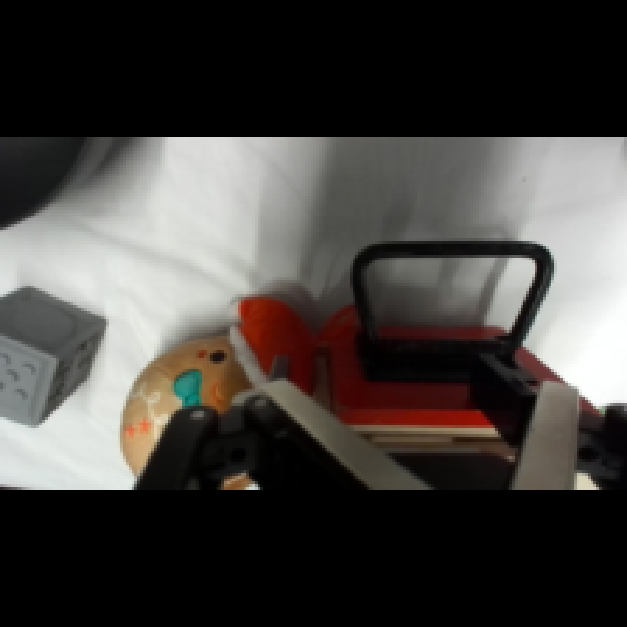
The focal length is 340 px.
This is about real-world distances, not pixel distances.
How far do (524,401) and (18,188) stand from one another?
0.860 ft

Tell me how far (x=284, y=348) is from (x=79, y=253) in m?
0.150

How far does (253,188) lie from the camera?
0.204 m

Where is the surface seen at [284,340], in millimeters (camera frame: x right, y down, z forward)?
(-17, 12, 189)

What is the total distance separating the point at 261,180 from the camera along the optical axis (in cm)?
20.2

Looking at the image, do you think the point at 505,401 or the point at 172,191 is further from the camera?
the point at 172,191

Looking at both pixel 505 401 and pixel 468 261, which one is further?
pixel 468 261

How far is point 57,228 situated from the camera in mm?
212

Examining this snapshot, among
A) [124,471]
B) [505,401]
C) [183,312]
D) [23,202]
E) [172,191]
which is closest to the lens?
[505,401]

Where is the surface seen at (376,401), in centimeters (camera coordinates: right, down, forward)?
(2.9, 3.9, 15.6)

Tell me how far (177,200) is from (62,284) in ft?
0.329

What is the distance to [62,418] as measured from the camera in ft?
0.881

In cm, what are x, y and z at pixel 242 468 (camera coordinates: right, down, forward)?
(-2.2, 4.6, 10.3)

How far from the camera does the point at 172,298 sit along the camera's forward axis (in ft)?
0.756

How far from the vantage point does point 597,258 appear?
0.726 ft

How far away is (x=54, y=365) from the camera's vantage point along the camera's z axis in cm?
19.3

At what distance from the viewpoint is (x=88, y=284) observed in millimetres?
226

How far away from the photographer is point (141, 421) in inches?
6.88

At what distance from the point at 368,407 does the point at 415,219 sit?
12.4 cm

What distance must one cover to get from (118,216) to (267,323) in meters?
0.116

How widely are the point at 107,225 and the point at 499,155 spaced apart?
24.1cm

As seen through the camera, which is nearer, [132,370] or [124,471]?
[132,370]

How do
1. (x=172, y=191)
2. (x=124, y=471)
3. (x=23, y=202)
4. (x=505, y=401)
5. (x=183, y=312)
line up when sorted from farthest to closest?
(x=124, y=471)
(x=183, y=312)
(x=172, y=191)
(x=23, y=202)
(x=505, y=401)
